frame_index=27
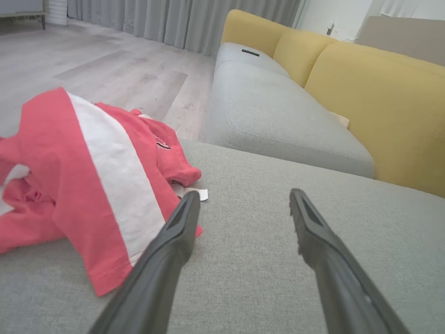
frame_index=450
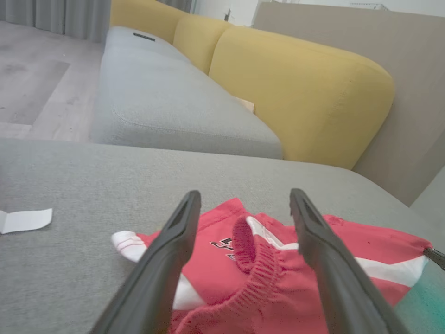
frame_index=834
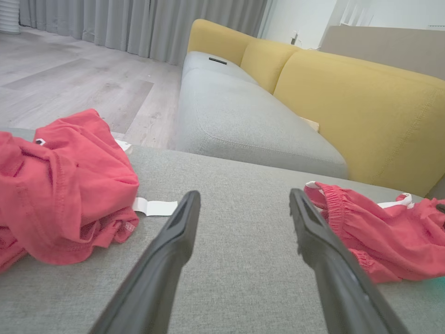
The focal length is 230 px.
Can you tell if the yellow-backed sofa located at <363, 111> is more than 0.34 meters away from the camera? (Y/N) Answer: Y
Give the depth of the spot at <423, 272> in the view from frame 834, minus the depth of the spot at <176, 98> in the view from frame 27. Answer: -1.465 meters
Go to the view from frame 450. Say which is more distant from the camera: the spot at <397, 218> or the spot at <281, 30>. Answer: The spot at <281, 30>
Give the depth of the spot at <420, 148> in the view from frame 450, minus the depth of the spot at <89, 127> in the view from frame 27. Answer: 0.488 meters
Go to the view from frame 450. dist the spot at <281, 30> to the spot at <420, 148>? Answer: 1.121 meters
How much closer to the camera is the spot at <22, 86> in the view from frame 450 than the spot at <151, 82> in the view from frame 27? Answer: 0.507 meters
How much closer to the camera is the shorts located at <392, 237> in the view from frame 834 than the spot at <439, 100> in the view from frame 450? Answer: 0.425 meters
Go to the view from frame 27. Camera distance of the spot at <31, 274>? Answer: 0.194 meters
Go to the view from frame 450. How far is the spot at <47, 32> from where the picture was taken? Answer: 2.746 meters
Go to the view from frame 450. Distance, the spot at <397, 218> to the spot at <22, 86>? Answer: 1.821 meters
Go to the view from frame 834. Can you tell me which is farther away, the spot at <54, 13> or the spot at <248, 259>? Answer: The spot at <54, 13>
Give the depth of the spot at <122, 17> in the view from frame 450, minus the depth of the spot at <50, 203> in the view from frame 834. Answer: 2.253 meters
